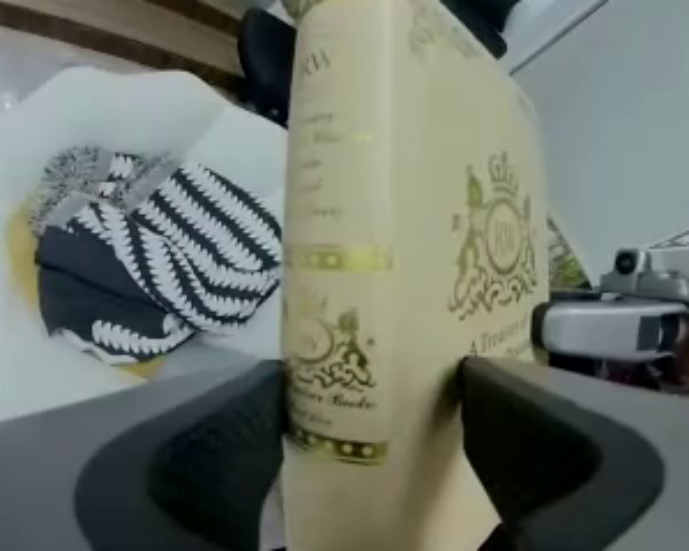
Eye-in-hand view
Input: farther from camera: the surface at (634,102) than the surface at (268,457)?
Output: Yes.
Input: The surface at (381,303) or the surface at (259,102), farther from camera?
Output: The surface at (259,102).
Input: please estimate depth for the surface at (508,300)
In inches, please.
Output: ~4.8 inches.
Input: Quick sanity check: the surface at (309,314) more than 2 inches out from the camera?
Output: Yes.
